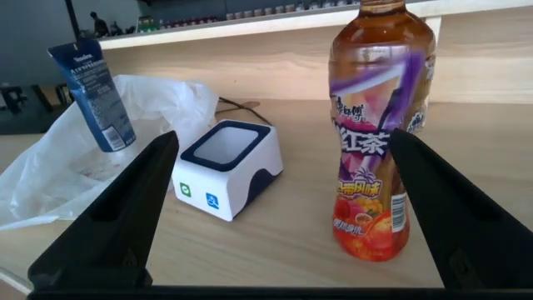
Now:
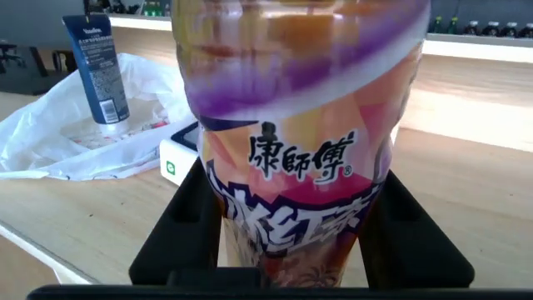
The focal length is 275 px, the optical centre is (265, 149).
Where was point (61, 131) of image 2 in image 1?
[70, 166]
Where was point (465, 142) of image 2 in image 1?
[506, 107]
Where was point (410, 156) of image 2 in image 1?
[447, 133]
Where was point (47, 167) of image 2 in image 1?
[58, 209]
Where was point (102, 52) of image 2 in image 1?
[98, 77]
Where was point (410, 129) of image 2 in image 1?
[440, 102]
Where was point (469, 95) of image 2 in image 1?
[503, 53]
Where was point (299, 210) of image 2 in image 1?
moved
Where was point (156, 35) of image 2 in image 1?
[151, 50]
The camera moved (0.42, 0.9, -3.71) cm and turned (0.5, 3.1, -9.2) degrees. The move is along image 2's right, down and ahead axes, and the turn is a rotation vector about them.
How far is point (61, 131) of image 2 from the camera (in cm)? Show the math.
In image 1: (70, 166)
Lens distortion: small
Corrected for the turn = (70, 166) rotated by (-0.5, -3.1, 9.2) degrees = (46, 135)
Parallax in x = 46 - 61 = -15 px
Pixels from centre = 46 - 265 = -219 px
Depth = (focal length * move right - pixels from centre * move ahead) / parallax = (275 * 0.42 - (-219) * (-3.71)) / (-15) = (115.5 - 812.49) / (-15) = -696.99 / (-15) = 46.5 cm
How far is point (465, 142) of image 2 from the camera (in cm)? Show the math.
In image 1: (506, 107)
Lens distortion: small
Corrected for the turn = (506, 107) rotated by (-0.5, -3.1, 9.2) degrees = (484, 147)
Parallax in x = 484 - 465 = 19 px
Pixels from centre = 484 - 265 = 219 px
Depth = (focal length * move right - pixels from centre * move ahead) / parallax = (275 * 0.42 - 219 * (-3.71)) / 19 = (115.5 - (-812.49)) / 19 = 927.99 / 19 = 48.8 cm
